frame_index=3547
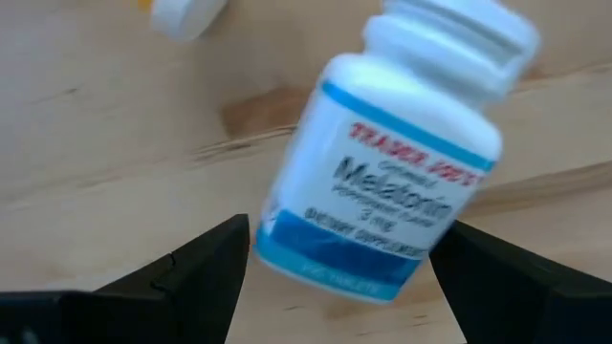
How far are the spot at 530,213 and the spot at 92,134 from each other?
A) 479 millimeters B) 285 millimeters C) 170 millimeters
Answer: C) 170 millimeters
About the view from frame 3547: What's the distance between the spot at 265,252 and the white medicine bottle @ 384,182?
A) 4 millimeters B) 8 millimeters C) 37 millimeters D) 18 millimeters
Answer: C) 37 millimeters
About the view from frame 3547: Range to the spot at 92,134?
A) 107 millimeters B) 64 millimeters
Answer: A) 107 millimeters
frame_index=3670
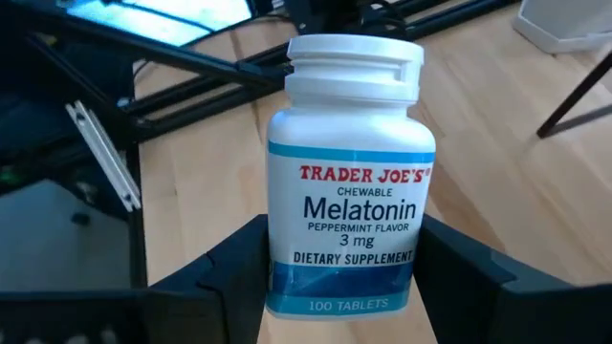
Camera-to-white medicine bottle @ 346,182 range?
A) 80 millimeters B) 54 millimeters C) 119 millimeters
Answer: A) 80 millimeters
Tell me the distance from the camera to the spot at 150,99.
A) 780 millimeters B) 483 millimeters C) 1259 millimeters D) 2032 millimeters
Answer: B) 483 millimeters
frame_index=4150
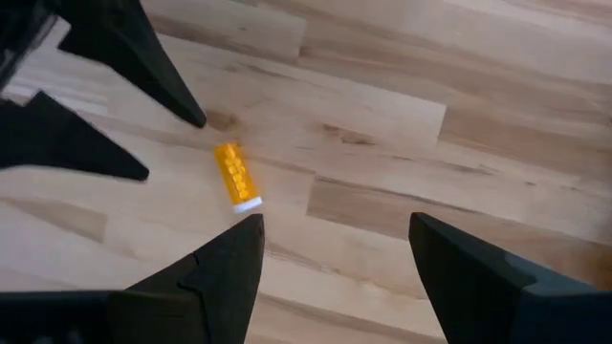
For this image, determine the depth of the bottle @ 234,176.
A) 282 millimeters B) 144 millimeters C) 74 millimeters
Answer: A) 282 millimeters
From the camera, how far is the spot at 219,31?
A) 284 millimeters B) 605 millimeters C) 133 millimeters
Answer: A) 284 millimeters
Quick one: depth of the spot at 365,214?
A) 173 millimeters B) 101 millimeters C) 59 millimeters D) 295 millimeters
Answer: D) 295 millimeters
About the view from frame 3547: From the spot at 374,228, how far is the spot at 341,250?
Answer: 10 millimeters
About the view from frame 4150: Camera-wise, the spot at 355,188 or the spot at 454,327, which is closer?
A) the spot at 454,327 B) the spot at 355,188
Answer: A) the spot at 454,327
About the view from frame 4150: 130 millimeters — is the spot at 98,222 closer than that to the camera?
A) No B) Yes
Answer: A) No
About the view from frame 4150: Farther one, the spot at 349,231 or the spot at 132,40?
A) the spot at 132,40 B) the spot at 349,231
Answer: B) the spot at 349,231
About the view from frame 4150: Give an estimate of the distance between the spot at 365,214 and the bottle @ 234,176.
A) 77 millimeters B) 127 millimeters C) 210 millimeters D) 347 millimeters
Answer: B) 127 millimeters
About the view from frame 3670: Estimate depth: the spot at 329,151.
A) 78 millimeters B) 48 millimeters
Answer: A) 78 millimeters
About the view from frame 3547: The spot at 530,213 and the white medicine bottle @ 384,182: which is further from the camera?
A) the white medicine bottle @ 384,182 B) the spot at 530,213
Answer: B) the spot at 530,213
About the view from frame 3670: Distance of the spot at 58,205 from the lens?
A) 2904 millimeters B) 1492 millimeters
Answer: B) 1492 millimeters
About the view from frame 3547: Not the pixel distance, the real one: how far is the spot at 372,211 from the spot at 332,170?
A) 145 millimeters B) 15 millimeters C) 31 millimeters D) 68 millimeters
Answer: B) 15 millimeters
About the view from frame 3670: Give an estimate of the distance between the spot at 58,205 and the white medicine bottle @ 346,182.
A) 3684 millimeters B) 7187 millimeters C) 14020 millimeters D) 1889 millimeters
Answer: D) 1889 millimeters
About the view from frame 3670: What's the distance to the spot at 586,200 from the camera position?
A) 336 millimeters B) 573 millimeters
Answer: A) 336 millimeters
